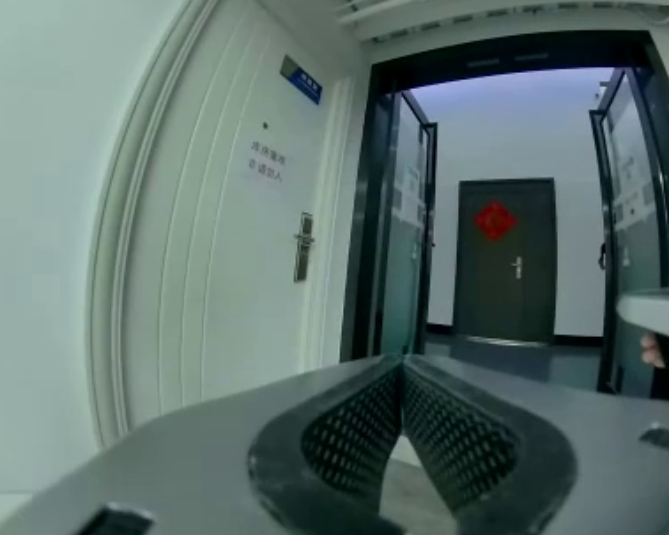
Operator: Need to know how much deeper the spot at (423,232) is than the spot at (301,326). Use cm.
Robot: 67.8
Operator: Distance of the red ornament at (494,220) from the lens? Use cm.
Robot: 304.6
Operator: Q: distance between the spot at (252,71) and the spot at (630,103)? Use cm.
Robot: 194.6
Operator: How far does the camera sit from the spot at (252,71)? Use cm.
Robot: 82.2
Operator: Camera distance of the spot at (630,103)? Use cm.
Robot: 71.4
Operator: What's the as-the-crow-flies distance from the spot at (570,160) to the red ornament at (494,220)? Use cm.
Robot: 137.3
